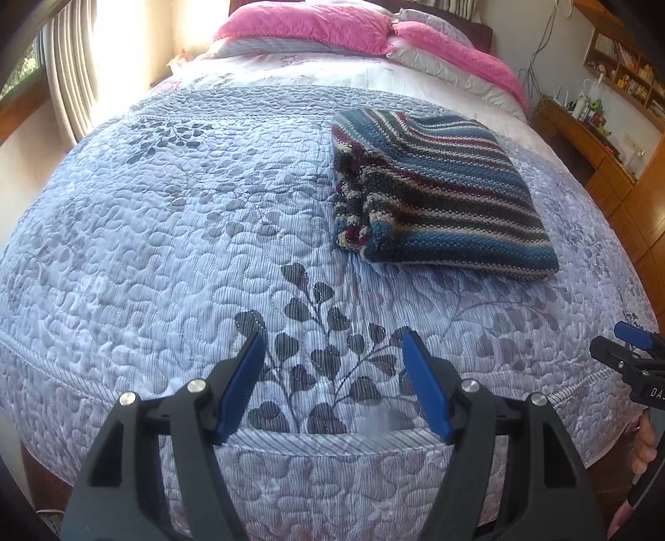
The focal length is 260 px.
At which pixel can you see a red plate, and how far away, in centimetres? I can't see the red plate here.
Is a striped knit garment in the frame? Yes
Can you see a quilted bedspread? Yes
